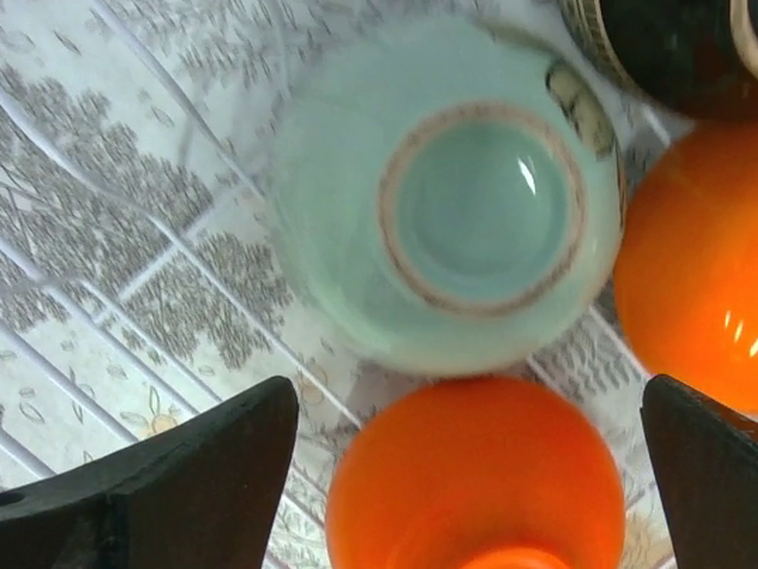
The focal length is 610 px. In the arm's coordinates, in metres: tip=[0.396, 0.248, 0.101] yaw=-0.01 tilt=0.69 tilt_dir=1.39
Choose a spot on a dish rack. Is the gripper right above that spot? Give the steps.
Dish rack: pixel (31, 314)
Where the gripper would land: (458, 361)
Error right in the picture ≈ -0.150 m
Error up in the picture ≈ 0.004 m
Picture right, in the arm's axes = (cos(yaw), sin(yaw)) = (cos(-0.01), sin(-0.01)) = (1.000, -0.010)
Picture up, in the arm's axes = (-sin(yaw), cos(yaw)) = (0.010, 1.000)
Move = error right · picture right + error up · picture up = -0.150 · (1.000, -0.010) + 0.004 · (0.010, 1.000) = (-0.150, 0.005) m
Target = tip + move = (0.396, 0.248) + (-0.150, 0.005) = (0.246, 0.253) m
Distance to move = √((-0.150)² + 0.005²) = 0.150 m
Lined up (within 0.02 m)? 0.150 ≥ 0.02, so no
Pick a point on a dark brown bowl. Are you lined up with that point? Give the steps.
Dark brown bowl: pixel (737, 44)
Where the gripper would land: (458, 361)
Error right in the picture ≈ 0.065 m
Error up in the picture ≈ 0.080 m
Picture right, in the arm's axes = (cos(yaw), sin(yaw)) = (cos(-0.01), sin(-0.01)) = (1.000, -0.010)
Picture up, in the arm's axes = (-sin(yaw), cos(yaw)) = (0.010, 1.000)
Move = error right · picture right + error up · picture up = 0.065 · (1.000, -0.010) + 0.080 · (0.010, 1.000) = (0.066, 0.079) m
Target = tip + move = (0.396, 0.248) + (0.066, 0.079) = (0.462, 0.327) m
Distance to move = √(0.066² + 0.079²) = 0.103 m
Lined up (within 0.02 m)? 0.103 ≥ 0.02, so no
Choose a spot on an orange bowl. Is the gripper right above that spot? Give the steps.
Orange bowl: pixel (476, 517)
Where the gripper would land: (458, 361)
Error right in the picture ≈ 0.005 m
Error up in the picture ≈ -0.049 m
Picture right, in the arm's axes = (cos(yaw), sin(yaw)) = (cos(-0.01), sin(-0.01)) = (1.000, -0.010)
Picture up, in the arm's axes = (-sin(yaw), cos(yaw)) = (0.010, 1.000)
Move = error right · picture right + error up · picture up = 0.005 · (1.000, -0.010) + (-0.049) · (0.010, 1.000) = (0.005, -0.049) m
Target = tip + move = (0.396, 0.248) + (0.005, -0.049) = (0.401, 0.199) m
Distance to move = √(0.005² + (-0.049)²) = 0.049 m
Lined up (within 0.02 m)? 0.049 ≥ 0.02, so no
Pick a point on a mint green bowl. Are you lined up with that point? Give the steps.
Mint green bowl: pixel (446, 175)
Where the gripper would land: (458, 361)
Error right in the picture ≈ -0.003 m
Error up in the picture ≈ 0.050 m
Picture right, in the arm's axes = (cos(yaw), sin(yaw)) = (cos(-0.01), sin(-0.01)) = (1.000, -0.010)
Picture up, in the arm's axes = (-sin(yaw), cos(yaw)) = (0.010, 1.000)
Move = error right · picture right + error up · picture up = -0.003 · (1.000, -0.010) + 0.050 · (0.010, 1.000) = (-0.003, 0.050) m
Target = tip + move = (0.396, 0.248) + (-0.003, 0.050) = (0.393, 0.298) m
Distance to move = √((-0.003)² + 0.050²) = 0.050 m
Lined up (within 0.02 m)? 0.050 ≥ 0.02, so no
